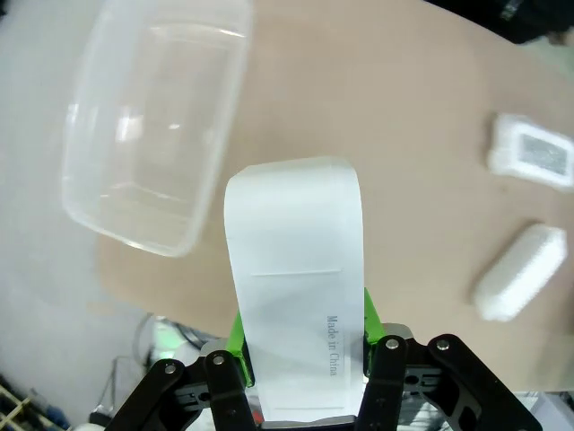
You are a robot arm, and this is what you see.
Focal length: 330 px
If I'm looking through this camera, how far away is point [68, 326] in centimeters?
about 126.0 cm
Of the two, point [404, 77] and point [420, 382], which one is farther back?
point [404, 77]
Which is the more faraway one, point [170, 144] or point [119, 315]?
point [119, 315]
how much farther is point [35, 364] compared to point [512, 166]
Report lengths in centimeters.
about 99.6 cm
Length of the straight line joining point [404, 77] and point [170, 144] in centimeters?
about 34.7 cm
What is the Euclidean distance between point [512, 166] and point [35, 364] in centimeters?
about 225.2 cm
